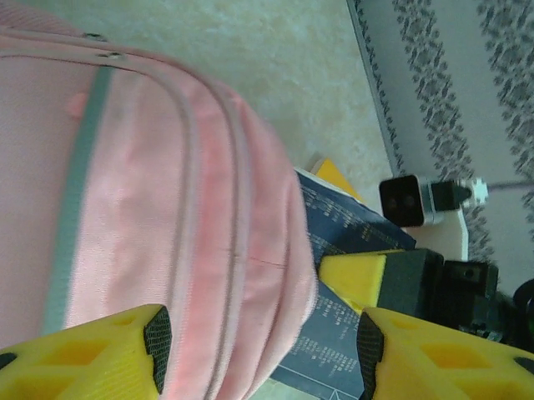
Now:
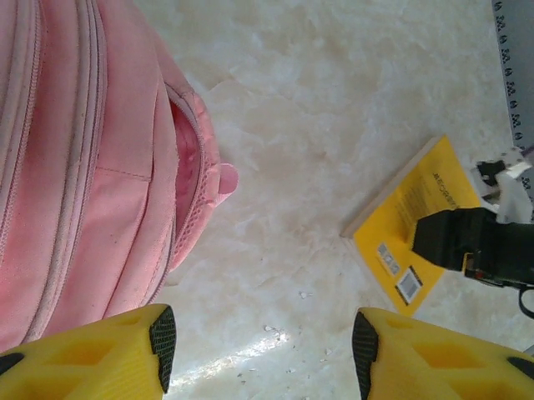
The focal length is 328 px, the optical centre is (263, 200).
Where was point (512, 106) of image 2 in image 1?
[389, 121]
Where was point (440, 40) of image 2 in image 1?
[312, 75]
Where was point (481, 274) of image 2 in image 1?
moved
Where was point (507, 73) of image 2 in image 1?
[381, 95]
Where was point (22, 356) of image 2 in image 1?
on the gripper
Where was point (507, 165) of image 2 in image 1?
moved
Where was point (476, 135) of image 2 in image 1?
[351, 151]
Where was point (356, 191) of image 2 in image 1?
hidden
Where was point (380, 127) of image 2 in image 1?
hidden
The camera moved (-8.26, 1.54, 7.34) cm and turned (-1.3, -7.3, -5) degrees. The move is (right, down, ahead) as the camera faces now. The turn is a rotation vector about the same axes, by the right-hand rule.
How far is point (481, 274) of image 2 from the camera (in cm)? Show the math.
In image 1: it moved, so can't triangulate
Depth by eye ≈ 31.4 cm
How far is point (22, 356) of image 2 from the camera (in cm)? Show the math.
In image 1: it moves with the camera, so can't triangulate
Depth by eye ≈ 6.2 cm
